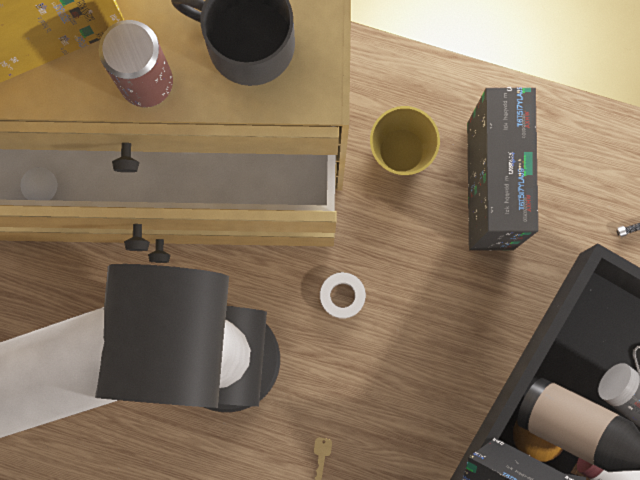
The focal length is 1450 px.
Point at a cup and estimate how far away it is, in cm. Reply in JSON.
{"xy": [404, 140], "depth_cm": 183.8}
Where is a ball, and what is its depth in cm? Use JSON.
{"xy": [38, 184], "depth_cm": 156.9}
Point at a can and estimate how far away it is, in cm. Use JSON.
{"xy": [136, 63], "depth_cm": 127.1}
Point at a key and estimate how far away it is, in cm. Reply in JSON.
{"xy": [322, 452], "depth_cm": 179.5}
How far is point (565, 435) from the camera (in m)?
1.658
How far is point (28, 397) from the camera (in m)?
1.187
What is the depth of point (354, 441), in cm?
180.0
